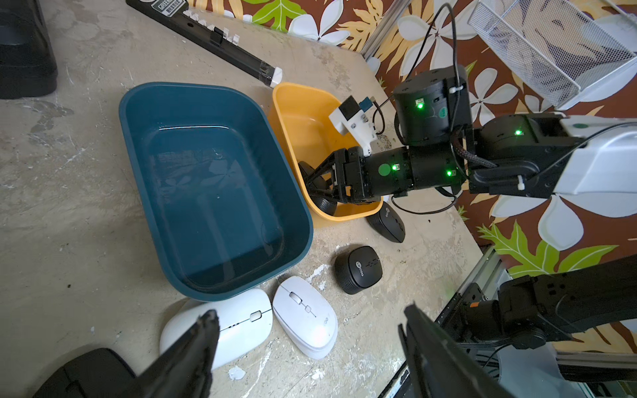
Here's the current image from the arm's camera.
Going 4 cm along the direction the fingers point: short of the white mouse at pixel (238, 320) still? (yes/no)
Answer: Yes
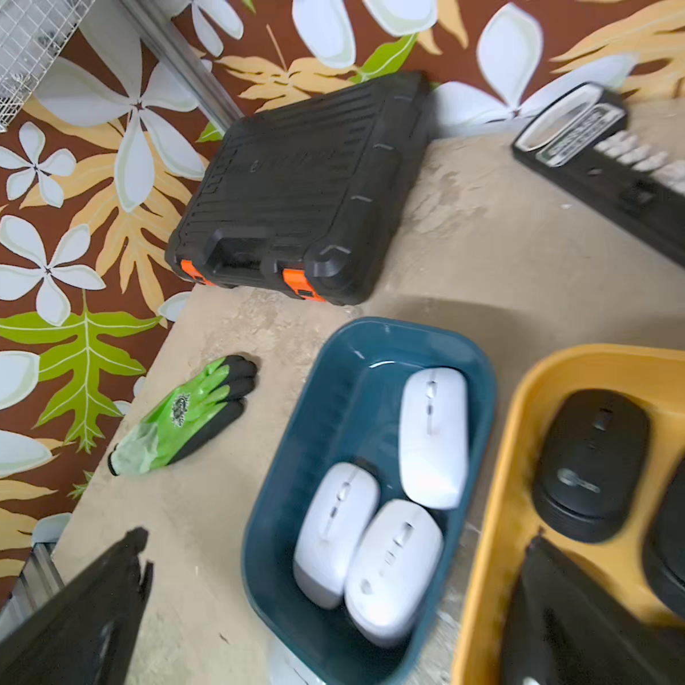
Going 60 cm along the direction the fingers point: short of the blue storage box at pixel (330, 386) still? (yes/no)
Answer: No
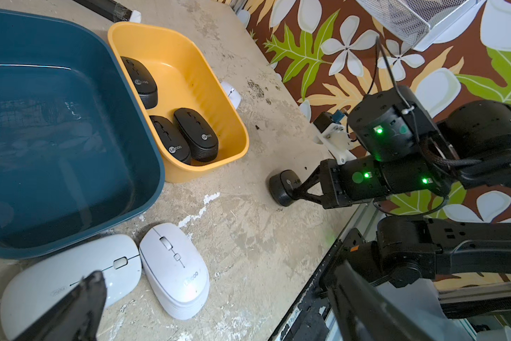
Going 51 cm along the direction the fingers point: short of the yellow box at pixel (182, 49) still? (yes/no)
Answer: No
